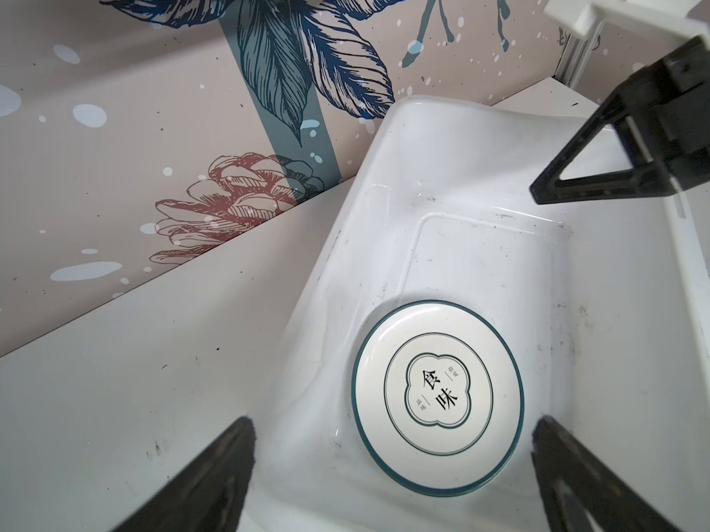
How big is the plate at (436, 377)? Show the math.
Real size: about 18.2 cm
Edges: (352, 398), (523, 398)
Size in pixels = 523 - 352 = 171 px
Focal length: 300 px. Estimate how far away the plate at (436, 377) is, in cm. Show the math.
Depth = focal length * real size / size in pixels = 300 * 18.2 / 171 = 31.9 cm
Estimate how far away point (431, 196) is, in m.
0.48
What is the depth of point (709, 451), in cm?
19.1
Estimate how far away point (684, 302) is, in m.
0.24
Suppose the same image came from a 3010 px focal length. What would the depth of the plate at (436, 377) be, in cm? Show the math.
Depth = focal length * real size / size in pixels = 3010 * 18.2 / 171 = 320.4 cm
